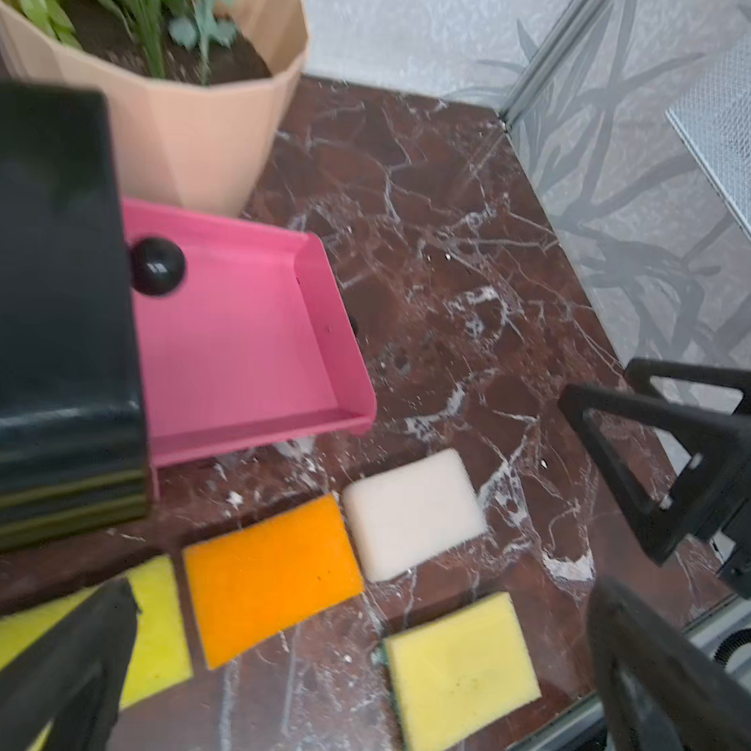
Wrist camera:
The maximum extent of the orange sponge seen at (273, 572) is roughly 11.4 cm.
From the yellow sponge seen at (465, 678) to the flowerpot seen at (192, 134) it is 40.2 cm.
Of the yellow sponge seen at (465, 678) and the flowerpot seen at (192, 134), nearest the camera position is the flowerpot.
